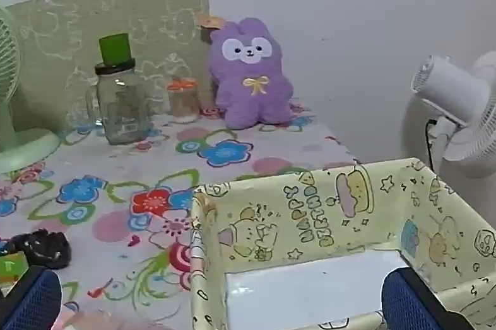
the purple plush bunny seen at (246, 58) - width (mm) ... 117
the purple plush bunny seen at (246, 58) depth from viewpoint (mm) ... 666
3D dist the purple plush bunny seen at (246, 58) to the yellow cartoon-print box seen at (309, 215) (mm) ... 420
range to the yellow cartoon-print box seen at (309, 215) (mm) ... 311
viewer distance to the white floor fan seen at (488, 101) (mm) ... 640
